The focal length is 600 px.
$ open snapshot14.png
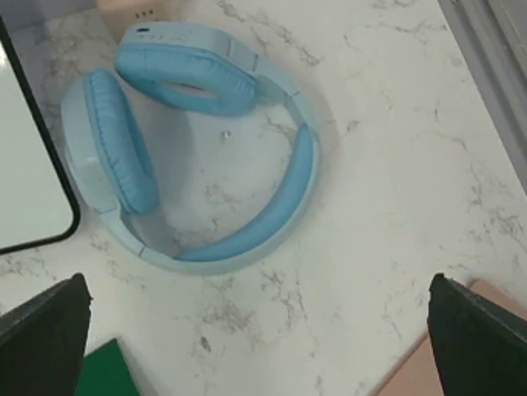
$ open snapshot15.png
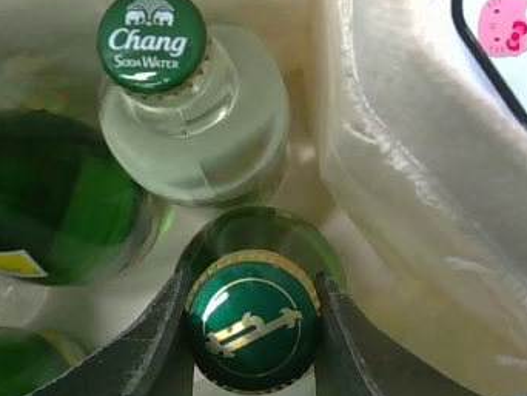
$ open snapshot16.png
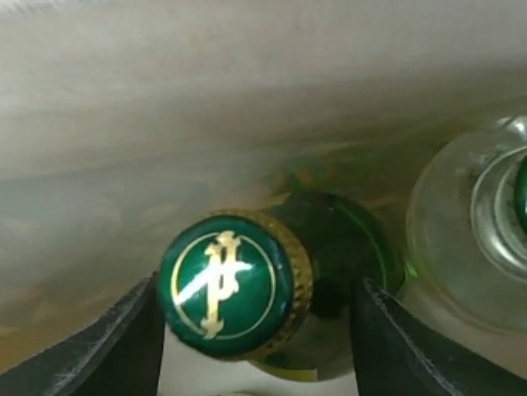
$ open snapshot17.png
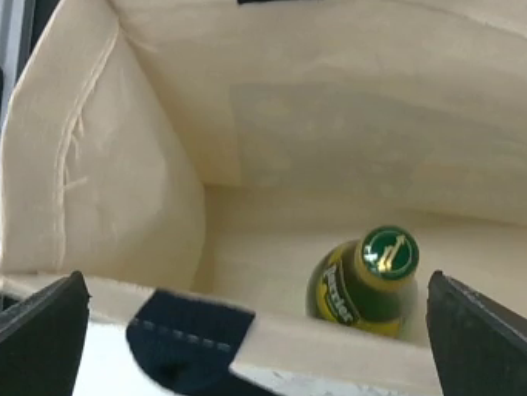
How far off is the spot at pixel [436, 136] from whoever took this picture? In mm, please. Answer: approx. 346 millimetres
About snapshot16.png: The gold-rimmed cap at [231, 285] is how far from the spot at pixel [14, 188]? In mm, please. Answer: approx. 93 millimetres
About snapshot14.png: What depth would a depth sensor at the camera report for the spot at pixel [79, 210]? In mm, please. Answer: approx. 471 millimetres
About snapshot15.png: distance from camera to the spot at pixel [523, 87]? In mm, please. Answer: approx. 277 millimetres
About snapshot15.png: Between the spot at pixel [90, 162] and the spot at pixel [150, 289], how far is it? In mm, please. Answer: approx. 102 millimetres
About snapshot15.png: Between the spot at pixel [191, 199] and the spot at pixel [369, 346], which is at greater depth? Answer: the spot at pixel [191, 199]
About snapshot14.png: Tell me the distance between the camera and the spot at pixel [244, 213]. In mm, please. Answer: approx. 499 millimetres
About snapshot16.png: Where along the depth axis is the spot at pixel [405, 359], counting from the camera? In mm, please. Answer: approx. 92 millimetres
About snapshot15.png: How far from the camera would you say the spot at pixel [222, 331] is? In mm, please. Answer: approx. 105 millimetres
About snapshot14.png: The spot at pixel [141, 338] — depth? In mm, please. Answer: approx. 470 millimetres
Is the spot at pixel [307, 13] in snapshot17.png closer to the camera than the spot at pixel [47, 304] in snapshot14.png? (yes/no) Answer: no
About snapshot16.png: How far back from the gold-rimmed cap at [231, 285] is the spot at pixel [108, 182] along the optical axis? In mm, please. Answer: approx. 83 millimetres
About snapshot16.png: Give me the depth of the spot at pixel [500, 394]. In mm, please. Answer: approx. 77 millimetres
